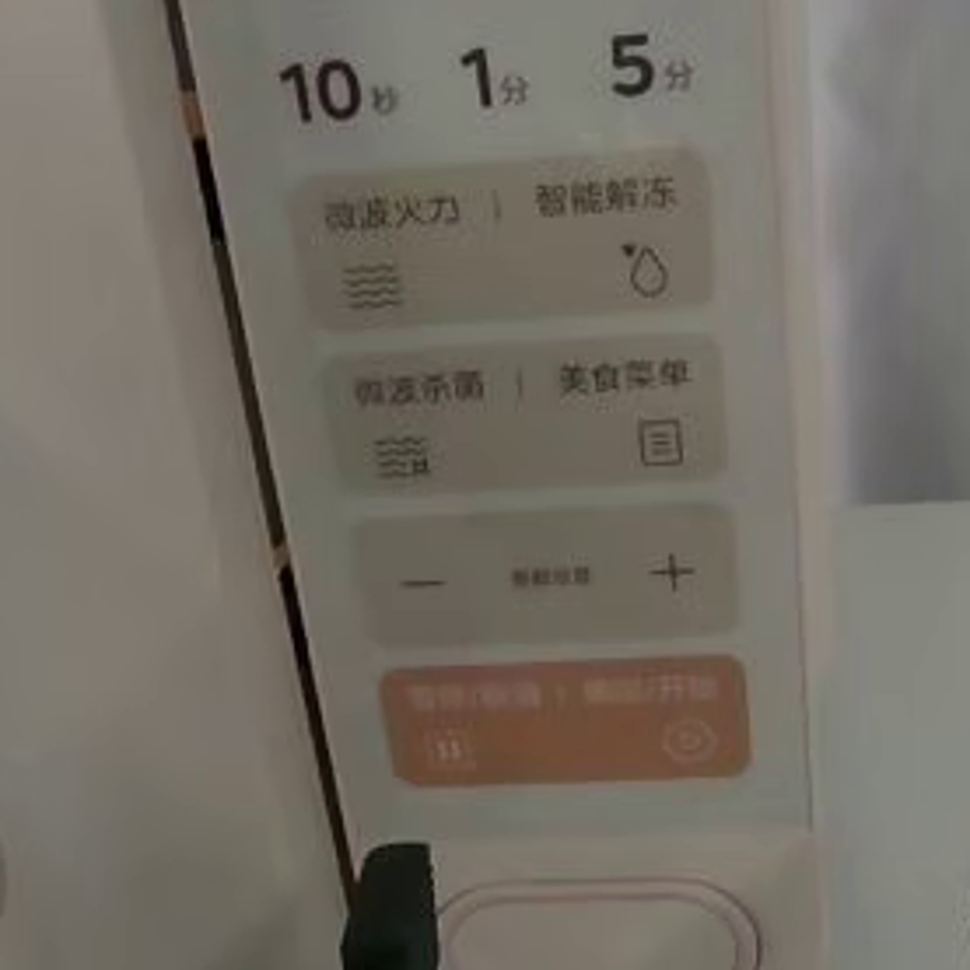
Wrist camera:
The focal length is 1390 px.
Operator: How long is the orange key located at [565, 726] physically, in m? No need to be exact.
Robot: roughly 0.06 m
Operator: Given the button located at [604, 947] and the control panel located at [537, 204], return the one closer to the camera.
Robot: the control panel
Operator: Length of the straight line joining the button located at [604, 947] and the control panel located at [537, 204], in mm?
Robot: roughly 131 mm
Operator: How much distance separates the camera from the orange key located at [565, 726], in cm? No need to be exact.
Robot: roughly 22 cm
